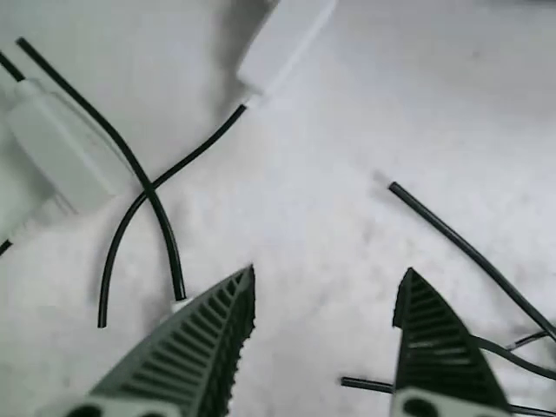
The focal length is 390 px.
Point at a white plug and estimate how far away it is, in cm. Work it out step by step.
Position in the image: (290, 26)
Opposite edges: (262, 23), (302, 53)
Size in the image = √((302 − 262)² + (53 − 23)²) = 50 px
True size ≈ 2.1 cm
Depth = focal length × true size / size in the image = 390 × 2.1 / 50 = 16.4 cm
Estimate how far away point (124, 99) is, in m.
0.190
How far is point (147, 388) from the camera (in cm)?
8.1
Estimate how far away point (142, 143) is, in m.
0.193
